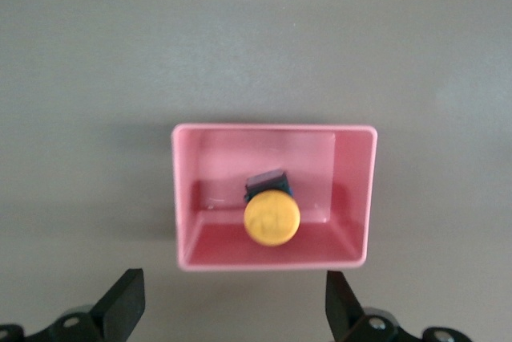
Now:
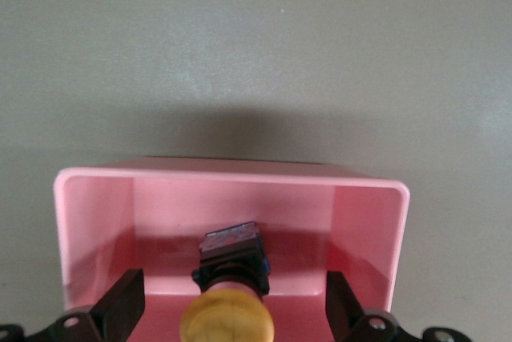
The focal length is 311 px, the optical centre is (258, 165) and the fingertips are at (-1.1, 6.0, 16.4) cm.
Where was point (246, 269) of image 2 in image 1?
[279, 190]
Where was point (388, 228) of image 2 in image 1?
[364, 161]
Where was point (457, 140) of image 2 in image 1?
[420, 107]
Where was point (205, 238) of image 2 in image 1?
[248, 179]
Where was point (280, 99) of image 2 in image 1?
[295, 84]
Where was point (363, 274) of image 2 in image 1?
[352, 197]
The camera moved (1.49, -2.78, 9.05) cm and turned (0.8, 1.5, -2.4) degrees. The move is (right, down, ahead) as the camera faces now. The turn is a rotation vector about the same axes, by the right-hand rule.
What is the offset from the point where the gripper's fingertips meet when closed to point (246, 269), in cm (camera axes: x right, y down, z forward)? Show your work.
In image 1: (279, 190)
Lens distortion: small
Without the rotation = (279, 190) rotated by (-0.8, -1.5, 2.4) degrees = (270, 195)
Parallax in y = 195 - 269 = -74 px
Pixels from centre = 195 - 165 = 30 px
Depth = (focal length * move down - pixels from centre * move ahead) / parallax = (311 * (-2.78) - 30 * 9.05) / (-74) = (-864.58 - 271.5) / (-74) = -1136.08 / (-74) = 15.4 cm
Right of the camera = (x - centre x) * depth / focal length = (246 - 258) * 15.4 / 311 = -0.6 cm
Down from the camera = (y - centre y) * depth / focal length = (269 - 165) * 15.4 / 311 = 5.1 cm
From the fingertips = (right, down, depth) - fingertips = (-0.6, 5.1, 15.4) - (-1.1, 6.0, 16.4) = (0.5, -0.9, -1.0) cm
Between the fingers? yes
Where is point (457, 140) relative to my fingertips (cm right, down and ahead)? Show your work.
In image 1: (420, 107)
Lens distortion: small
Without the rotation = (420, 107) rotated by (-0.8, -1.5, 2.4) degrees = (412, 119)
Parallax in x = 412 - 457 = -45 px
Pixels from centre = 412 - 258 = 154 px
Depth = (focal length * move right - pixels from centre * move ahead) / parallax = (311 * 1.49 - 154 * 9.05) / (-45) = (463.39 - 1393.7) / (-45) = -930.31 / (-45) = 20.7 cm
Right of the camera: about 13.5 cm
Down from the camera: about -1.7 cm
From the fingertips = (right, down, depth) - fingertips = (13.5, -1.7, 20.7) - (-1.1, 6.0, 16.4) = (14.6, -7.7, 4.3) cm
Between the fingers? no
